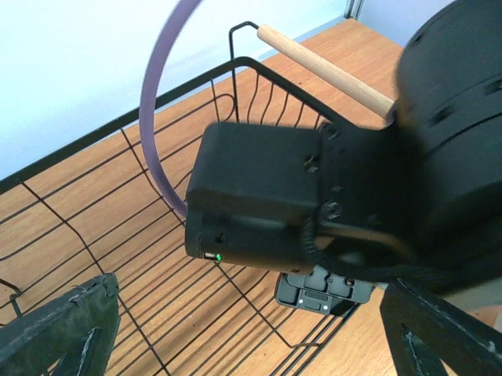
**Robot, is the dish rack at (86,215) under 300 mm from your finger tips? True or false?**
false

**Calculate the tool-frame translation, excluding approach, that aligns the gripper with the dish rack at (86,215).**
246 mm to the left and 165 mm down

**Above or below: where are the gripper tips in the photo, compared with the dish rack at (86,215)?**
below

